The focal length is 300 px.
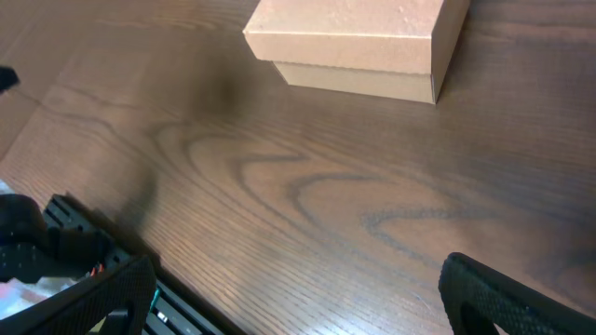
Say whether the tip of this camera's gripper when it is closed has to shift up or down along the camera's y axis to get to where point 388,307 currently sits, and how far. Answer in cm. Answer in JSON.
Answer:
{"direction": "down", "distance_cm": 9.2}

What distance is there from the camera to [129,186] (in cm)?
48.7

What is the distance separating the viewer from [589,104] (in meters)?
0.258

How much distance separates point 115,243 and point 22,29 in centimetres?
70.2

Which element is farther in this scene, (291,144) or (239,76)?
(239,76)

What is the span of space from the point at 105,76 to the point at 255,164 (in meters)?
0.488

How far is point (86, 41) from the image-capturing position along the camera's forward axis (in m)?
0.772

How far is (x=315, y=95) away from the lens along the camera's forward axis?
0.390 metres

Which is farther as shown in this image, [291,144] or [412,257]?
[291,144]

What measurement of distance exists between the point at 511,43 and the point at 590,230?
19.0cm

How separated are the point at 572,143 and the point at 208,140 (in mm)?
411

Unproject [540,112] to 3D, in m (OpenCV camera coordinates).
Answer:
(0.223, -0.049, 0.272)

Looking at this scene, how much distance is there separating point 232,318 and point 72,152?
0.511 m

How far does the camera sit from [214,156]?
428mm

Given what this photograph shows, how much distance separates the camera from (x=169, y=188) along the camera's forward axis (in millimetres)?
447

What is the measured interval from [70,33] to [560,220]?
106.9cm

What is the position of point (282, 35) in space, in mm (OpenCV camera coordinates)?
(-13, -131, 302)

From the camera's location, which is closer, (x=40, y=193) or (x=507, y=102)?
(x=507, y=102)

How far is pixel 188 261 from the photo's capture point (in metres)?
0.384

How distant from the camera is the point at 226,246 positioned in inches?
14.44

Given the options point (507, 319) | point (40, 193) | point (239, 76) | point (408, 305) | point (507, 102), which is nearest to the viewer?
point (507, 319)

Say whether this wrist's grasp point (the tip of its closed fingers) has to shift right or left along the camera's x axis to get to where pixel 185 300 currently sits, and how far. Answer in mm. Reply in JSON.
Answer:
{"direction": "left", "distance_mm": 127}

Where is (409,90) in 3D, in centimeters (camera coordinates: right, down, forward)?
(11.8, -7.8, 31.2)

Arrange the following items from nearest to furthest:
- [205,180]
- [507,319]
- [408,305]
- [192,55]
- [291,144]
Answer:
[507,319] → [408,305] → [291,144] → [205,180] → [192,55]

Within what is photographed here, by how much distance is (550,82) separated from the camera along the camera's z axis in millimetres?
277

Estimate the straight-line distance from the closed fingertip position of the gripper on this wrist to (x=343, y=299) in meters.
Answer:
0.219

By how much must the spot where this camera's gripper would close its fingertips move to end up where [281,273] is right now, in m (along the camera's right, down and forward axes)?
(-0.014, 0.080, 0.230)
